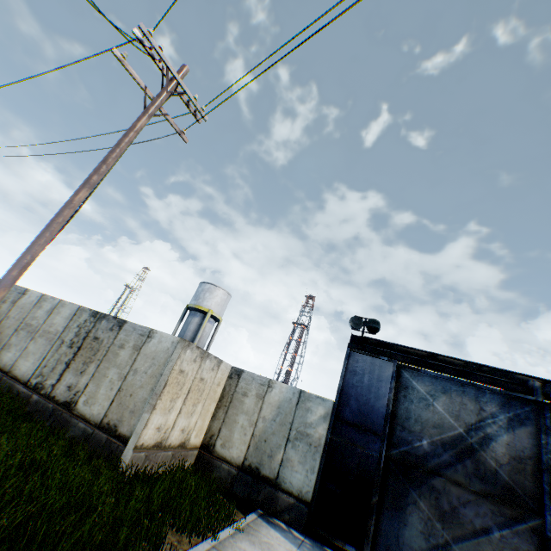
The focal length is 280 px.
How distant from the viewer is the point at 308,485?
8328 millimetres

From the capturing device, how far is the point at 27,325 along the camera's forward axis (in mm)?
10562

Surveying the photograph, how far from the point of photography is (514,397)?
8.10 meters

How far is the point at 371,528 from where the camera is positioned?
297 inches

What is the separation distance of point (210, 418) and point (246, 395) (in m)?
1.56

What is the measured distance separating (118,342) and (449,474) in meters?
10.6

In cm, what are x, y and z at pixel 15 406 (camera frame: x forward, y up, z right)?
(810, -386, -766)

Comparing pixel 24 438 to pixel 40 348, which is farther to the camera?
pixel 40 348

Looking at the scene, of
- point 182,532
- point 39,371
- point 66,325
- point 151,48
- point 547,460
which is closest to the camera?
point 182,532

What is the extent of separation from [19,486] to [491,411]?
11219 millimetres

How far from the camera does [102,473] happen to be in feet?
20.9

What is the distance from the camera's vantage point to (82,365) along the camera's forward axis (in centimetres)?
887

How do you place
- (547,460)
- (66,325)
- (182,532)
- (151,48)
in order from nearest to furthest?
(182,532)
(151,48)
(547,460)
(66,325)

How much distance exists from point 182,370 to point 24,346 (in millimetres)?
6611

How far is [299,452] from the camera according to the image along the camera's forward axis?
348 inches

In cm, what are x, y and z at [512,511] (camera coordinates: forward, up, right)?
(699, -599, 602)

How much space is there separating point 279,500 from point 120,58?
489 inches

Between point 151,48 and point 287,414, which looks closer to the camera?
point 151,48

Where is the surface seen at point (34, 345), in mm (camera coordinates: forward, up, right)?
(9914, -2525, -8659)

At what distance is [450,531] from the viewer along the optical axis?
7.07 metres

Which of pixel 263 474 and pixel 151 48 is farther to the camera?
pixel 263 474

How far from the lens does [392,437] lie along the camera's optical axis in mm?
8438

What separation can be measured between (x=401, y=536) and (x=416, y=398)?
354cm
